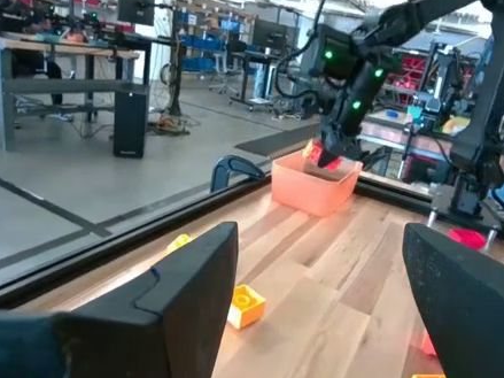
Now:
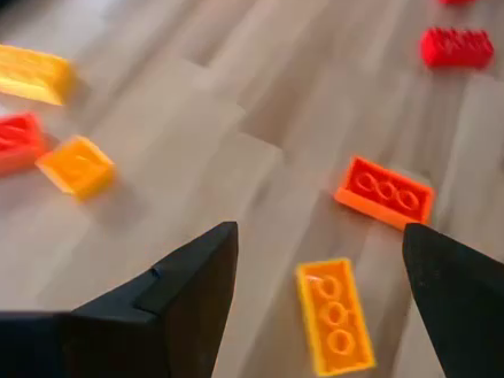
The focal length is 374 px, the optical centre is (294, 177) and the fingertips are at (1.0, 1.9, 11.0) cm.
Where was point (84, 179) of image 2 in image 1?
[246, 307]
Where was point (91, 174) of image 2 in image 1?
[249, 305]
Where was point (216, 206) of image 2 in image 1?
[334, 344]
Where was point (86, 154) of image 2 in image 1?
[248, 294]
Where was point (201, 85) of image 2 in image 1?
[307, 276]
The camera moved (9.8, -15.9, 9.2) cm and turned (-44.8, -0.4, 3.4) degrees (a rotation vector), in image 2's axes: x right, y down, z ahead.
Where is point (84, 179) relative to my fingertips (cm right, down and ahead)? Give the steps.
In image 1: (246, 307)
Lens distortion: small
Corrected for the turn = (246, 307) rotated by (44.8, 0.4, -3.4) degrees = (245, 1)
Disparity in y = 1 - 179 = -178 px
Pixels from centre = 1 - 177 = -176 px
Depth = (focal length · move down - pixels from centre · move ahead) / disparity = (374 · (-15.9) - (-176) · 9.2) / (-178) = (-5946.6 - (-1619.2)) / (-178) = -4327.4 / (-178) = 24.3 cm
Right of the camera ≈ -13.8 cm
Down from the camera ≈ 0.2 cm
From the fingertips = (right, down, depth) - fingertips = (-13.8, 0.2, 24.3) - (1.0, 1.9, 11.0) = (-14.8, -1.7, 13.3) cm
Between the fingers? no
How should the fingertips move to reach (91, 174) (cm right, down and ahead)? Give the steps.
In image 1: (249, 305)
Lens distortion: small
Corrected for the turn = (249, 305) rotated by (44.8, 0.4, -3.4) degrees = (248, -2)
Disparity in y = -2 - 174 = -176 px
Pixels from centre = -2 - 177 = -179 px
Depth = (focal length · move down - pixels from centre · move ahead) / disparity = (374 · (-15.9) - (-179) · 9.2) / (-176) = (-5946.6 - (-1646.8)) / (-176) = -4299.8 / (-176) = 24.4 cm
Right of the camera ≈ -13.4 cm
Down from the camera ≈ -0.2 cm
From the fingertips = (right, down, depth) - fingertips = (-13.4, -0.2, 24.4) - (1.0, 1.9, 11.0) = (-14.4, -2.1, 13.4) cm
Between the fingers? no
